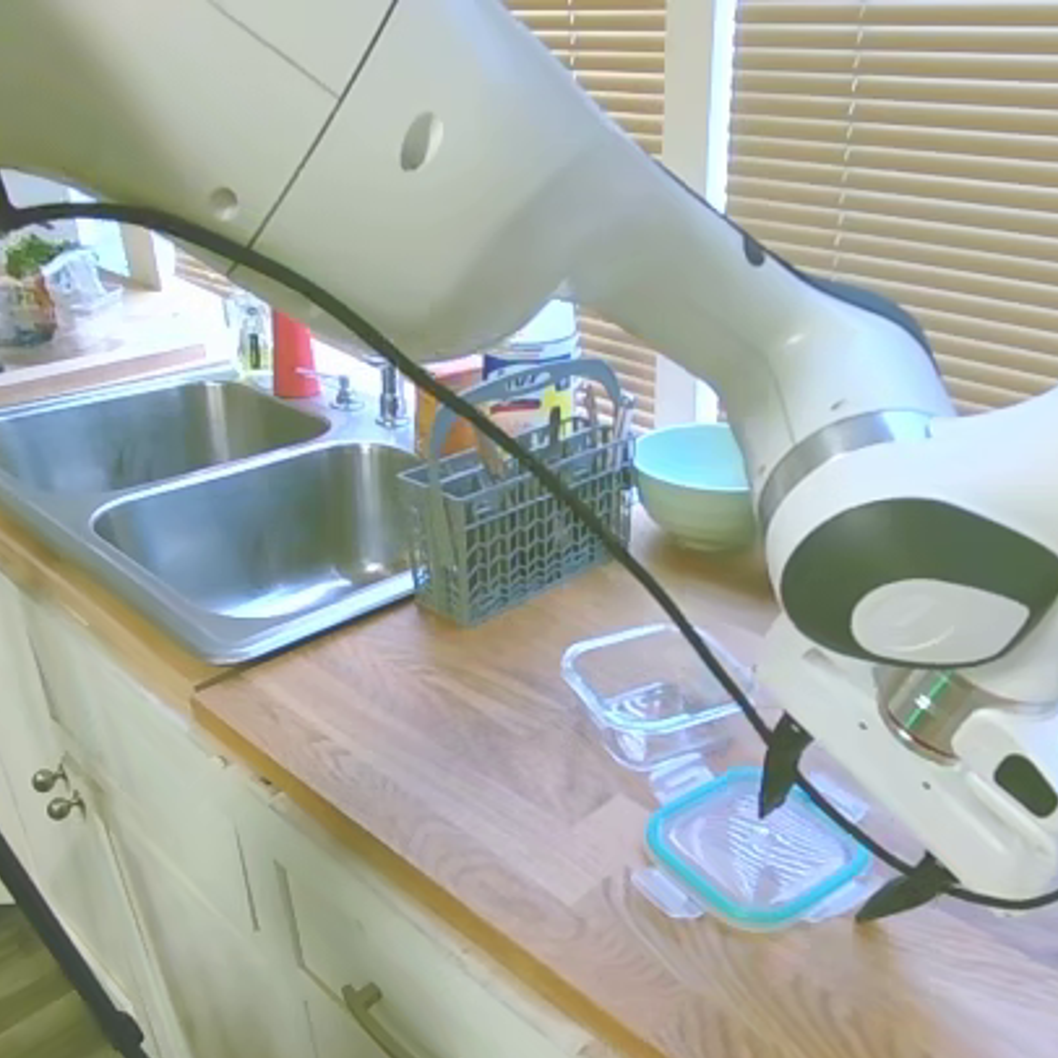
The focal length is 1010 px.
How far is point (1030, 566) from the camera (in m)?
0.37
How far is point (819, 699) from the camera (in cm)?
55.4
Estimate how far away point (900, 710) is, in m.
0.48
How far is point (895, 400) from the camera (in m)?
0.40
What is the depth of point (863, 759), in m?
0.54
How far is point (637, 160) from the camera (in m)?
0.34
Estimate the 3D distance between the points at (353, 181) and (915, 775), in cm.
39.9
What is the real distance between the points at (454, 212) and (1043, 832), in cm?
37.4
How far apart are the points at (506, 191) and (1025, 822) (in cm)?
36.4
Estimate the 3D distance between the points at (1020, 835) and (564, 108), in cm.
38.6
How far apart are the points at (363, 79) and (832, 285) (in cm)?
26.6
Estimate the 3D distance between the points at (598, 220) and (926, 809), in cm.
35.3
